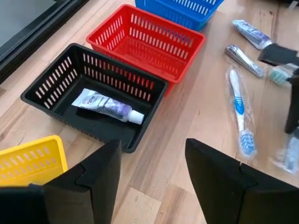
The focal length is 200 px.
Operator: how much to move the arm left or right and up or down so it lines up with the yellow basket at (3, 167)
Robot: left 153 millimetres / down 72 millimetres
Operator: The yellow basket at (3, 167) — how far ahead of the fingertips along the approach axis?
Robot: 86 millimetres
